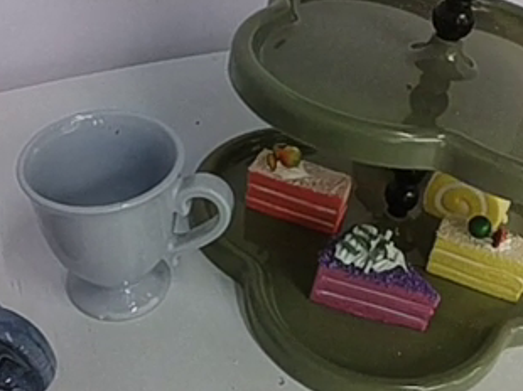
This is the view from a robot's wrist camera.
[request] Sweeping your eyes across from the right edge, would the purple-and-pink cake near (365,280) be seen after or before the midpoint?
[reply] before
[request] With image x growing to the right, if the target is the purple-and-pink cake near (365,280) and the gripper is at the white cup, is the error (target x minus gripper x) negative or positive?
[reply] positive
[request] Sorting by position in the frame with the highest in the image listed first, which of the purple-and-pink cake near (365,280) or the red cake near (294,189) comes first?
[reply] the red cake
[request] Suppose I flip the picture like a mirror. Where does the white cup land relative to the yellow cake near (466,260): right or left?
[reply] right
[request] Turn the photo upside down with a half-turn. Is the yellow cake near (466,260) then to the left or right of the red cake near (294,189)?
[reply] left
